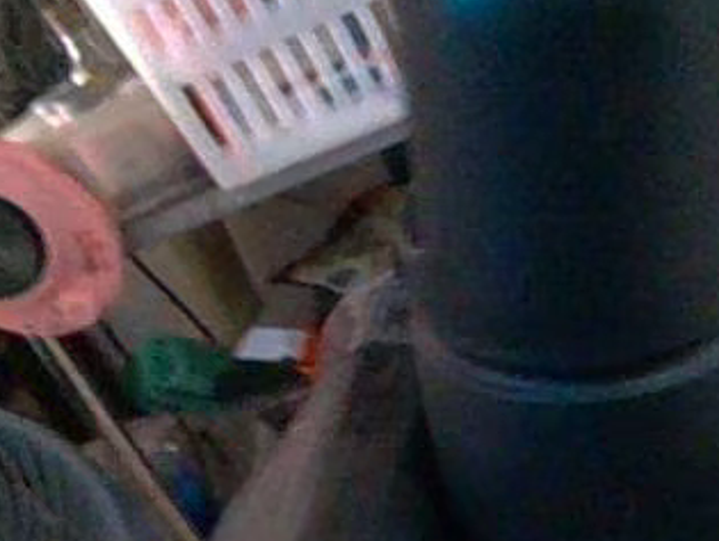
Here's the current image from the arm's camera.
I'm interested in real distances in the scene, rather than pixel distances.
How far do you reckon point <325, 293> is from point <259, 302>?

About 0.282 m.

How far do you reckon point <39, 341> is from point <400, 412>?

About 0.792 m.

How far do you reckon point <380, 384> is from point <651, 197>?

About 0.027 m.

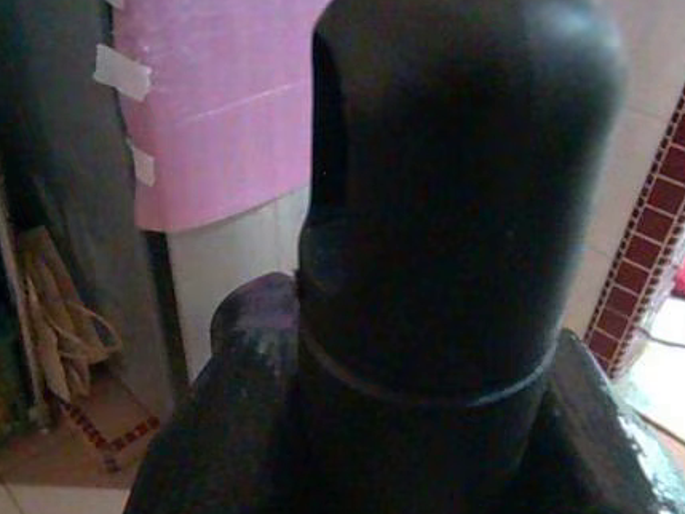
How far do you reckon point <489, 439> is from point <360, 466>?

About 0.012 m.

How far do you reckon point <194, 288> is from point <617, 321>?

About 0.695 m.

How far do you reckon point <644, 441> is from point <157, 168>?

About 0.617 m.

